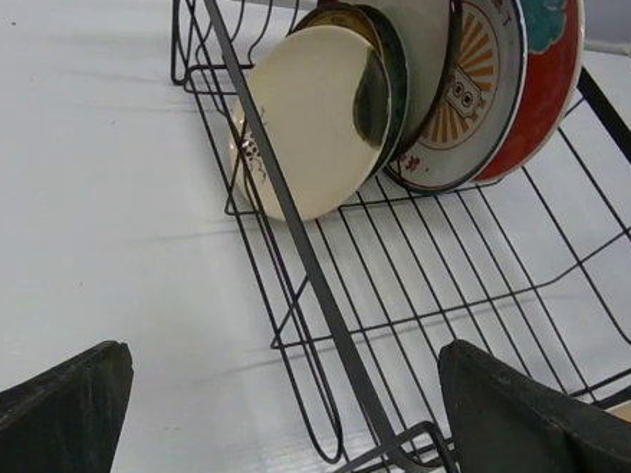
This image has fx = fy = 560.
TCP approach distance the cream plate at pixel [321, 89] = 30.5 centimeters
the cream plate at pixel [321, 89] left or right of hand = Right
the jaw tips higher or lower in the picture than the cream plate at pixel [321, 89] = Lower
